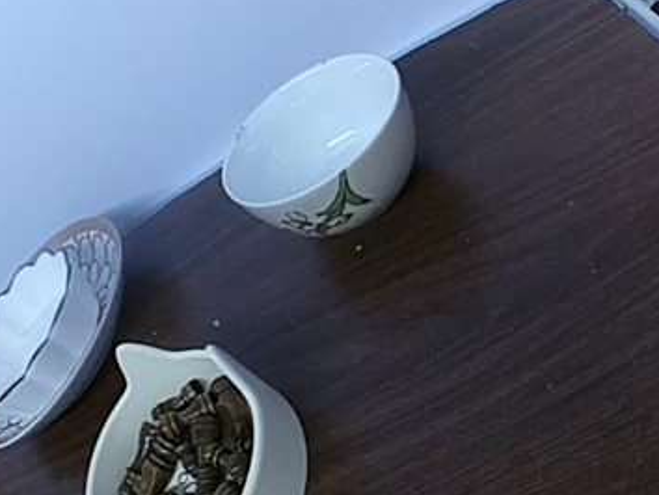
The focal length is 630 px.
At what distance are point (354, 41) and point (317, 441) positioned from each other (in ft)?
1.05

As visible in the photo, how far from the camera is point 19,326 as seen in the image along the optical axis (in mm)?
496

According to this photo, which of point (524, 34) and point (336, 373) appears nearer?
point (336, 373)

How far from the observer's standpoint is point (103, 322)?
1.341 feet

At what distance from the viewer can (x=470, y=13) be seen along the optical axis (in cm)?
48.2

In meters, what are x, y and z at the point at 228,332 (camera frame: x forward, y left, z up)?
(0.388, 0.063, -0.052)

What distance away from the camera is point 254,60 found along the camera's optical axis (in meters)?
0.49

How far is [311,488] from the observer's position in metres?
0.29

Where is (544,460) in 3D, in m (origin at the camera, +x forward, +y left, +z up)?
(0.234, -0.085, -0.086)

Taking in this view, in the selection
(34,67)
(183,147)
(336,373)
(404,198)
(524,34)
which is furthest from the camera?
(183,147)

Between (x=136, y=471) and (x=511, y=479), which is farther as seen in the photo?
(x=136, y=471)

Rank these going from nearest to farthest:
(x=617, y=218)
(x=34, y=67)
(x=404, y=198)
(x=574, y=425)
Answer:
1. (x=574, y=425)
2. (x=617, y=218)
3. (x=404, y=198)
4. (x=34, y=67)

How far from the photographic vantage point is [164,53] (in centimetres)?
47.2

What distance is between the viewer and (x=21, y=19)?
0.43 meters

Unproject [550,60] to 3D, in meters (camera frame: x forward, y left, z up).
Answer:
(0.377, -0.138, 0.122)

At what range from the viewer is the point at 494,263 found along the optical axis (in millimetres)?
307

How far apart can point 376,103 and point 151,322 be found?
0.22 metres

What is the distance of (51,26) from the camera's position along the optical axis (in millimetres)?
441

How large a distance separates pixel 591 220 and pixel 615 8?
183mm

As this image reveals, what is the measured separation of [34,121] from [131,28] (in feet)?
0.39

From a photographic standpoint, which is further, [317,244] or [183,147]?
[183,147]

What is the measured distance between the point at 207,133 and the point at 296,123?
0.16m

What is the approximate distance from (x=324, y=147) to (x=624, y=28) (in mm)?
208
